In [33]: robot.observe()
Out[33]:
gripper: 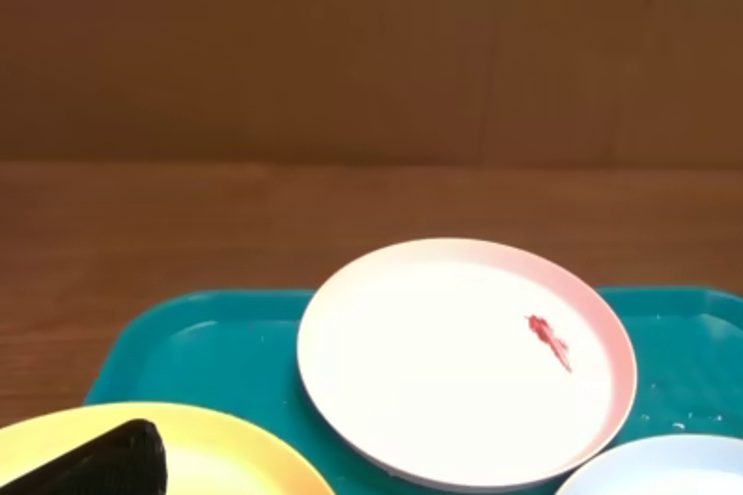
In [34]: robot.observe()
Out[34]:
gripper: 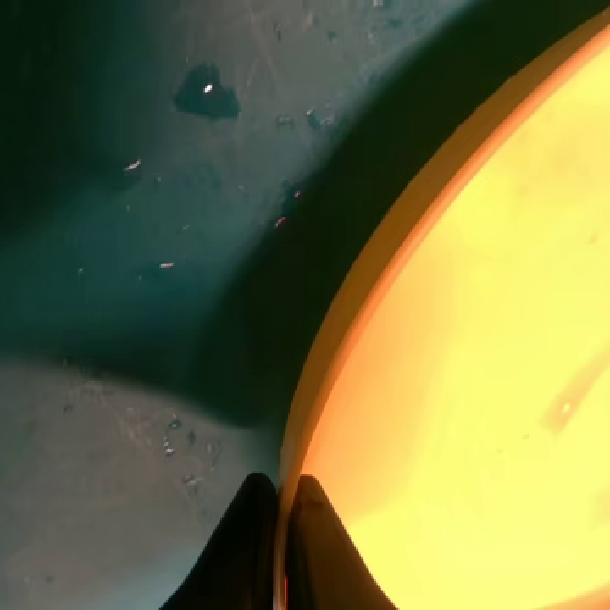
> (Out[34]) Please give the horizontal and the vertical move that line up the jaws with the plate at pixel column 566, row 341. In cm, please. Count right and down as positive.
6, -2
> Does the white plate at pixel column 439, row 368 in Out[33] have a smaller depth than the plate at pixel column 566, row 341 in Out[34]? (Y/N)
N
